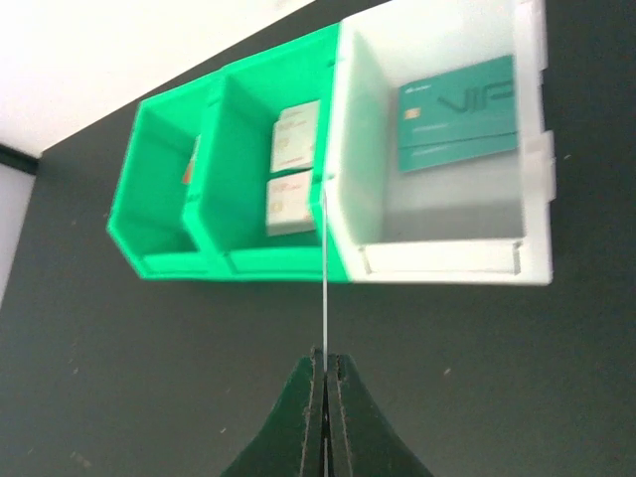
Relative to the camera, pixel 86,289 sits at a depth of 511mm.
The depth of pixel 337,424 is 65mm.
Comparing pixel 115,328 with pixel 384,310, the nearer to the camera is pixel 384,310.
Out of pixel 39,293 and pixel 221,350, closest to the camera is pixel 221,350.
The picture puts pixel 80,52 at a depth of 510mm.
